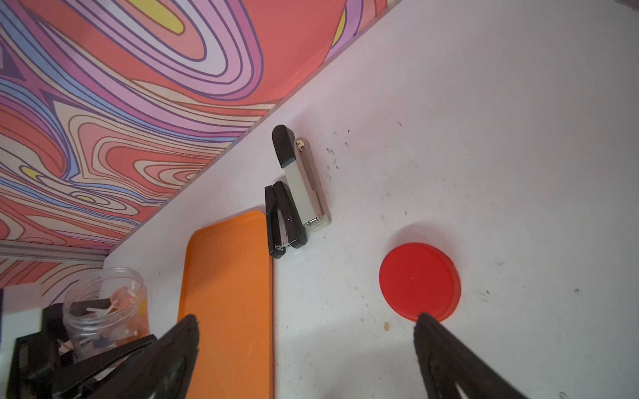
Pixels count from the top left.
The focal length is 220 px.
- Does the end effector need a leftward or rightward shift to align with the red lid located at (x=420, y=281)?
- Going by the photo, right.
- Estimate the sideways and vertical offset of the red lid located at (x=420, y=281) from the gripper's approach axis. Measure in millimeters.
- Move the gripper 105 millimeters to the right and 73 millimeters down.
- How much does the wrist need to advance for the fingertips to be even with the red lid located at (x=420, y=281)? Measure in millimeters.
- About 96 millimeters.
